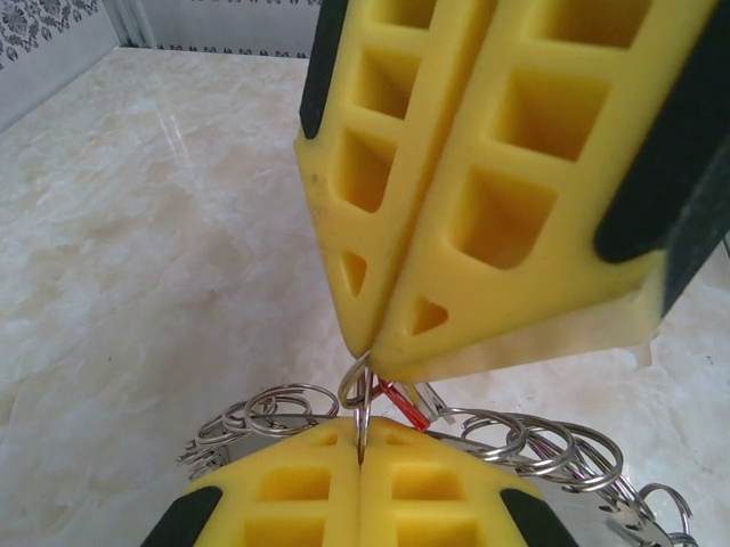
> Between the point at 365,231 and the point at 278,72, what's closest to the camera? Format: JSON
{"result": "point at 365,231"}
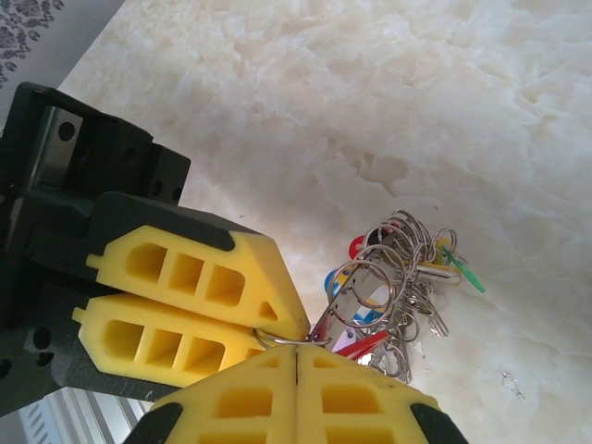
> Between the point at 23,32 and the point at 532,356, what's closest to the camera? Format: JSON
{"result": "point at 532,356"}
